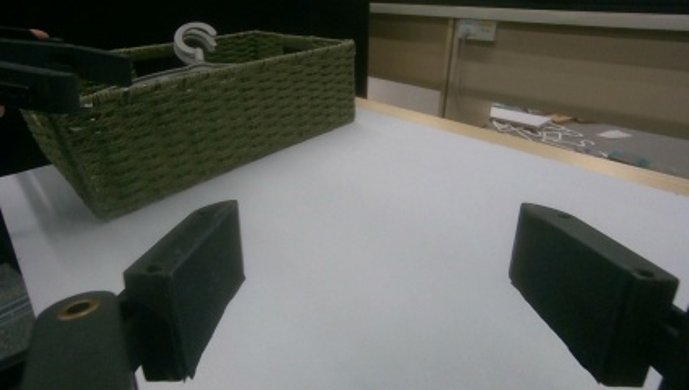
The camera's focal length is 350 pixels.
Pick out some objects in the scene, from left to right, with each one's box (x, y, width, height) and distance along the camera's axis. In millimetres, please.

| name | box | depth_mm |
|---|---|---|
| green woven basket | [24, 31, 330, 188] | 340 |
| white wall outlet | [457, 20, 40, 22] | 1605 |
| white power strip | [491, 107, 60, 21] | 2348 |
| white cable | [491, 119, 115, 39] | 2150 |

